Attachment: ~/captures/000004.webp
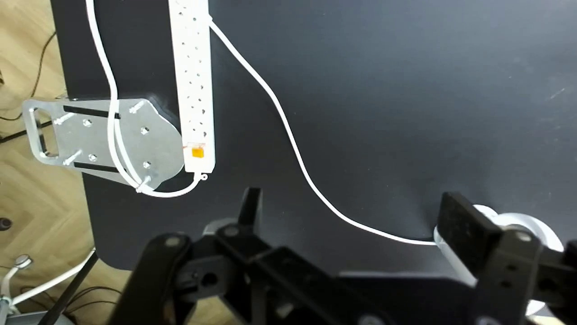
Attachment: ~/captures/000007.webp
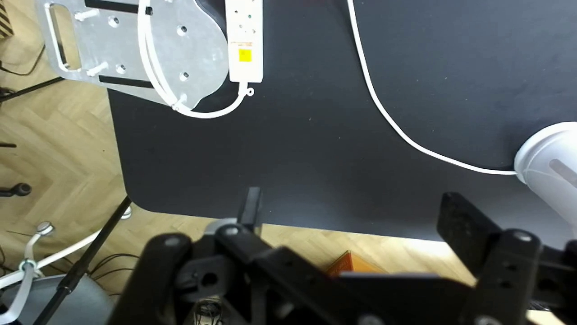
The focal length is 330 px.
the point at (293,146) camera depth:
61.6 centimetres.
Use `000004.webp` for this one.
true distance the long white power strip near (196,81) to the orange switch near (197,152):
12.6 centimetres.
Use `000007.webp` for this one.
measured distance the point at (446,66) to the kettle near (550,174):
24.4 centimetres.
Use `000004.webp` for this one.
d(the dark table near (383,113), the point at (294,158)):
18.4 centimetres.
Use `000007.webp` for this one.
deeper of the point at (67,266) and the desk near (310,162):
The point at (67,266).
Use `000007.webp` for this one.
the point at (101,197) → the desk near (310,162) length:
138.7 centimetres.
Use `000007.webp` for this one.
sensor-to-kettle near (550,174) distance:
53.7 centimetres.
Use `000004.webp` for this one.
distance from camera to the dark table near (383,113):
59.6 centimetres.
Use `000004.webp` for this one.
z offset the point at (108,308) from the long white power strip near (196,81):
139.4 centimetres.
